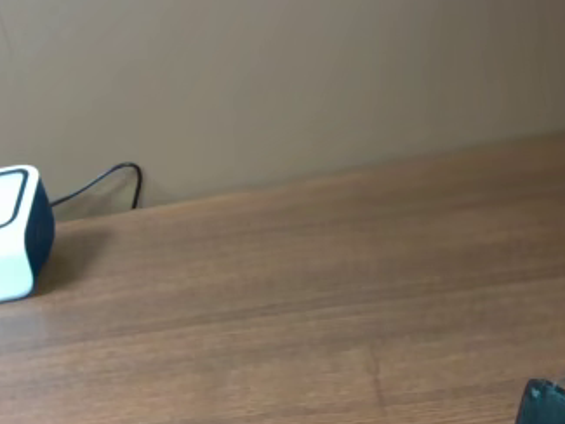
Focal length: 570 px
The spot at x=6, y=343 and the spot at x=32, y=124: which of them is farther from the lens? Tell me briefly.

Probably the spot at x=32, y=124.

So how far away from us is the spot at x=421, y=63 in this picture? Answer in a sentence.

That's 23.5 in.

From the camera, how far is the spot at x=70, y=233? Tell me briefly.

23.8 in.

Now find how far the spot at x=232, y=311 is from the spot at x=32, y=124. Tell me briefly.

Roughly 12.9 in in a straight line.

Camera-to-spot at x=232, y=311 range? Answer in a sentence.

I'd say 17.1 in.

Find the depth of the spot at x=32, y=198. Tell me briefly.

20.2 in.

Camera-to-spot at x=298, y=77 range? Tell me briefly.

Around 23.3 in.

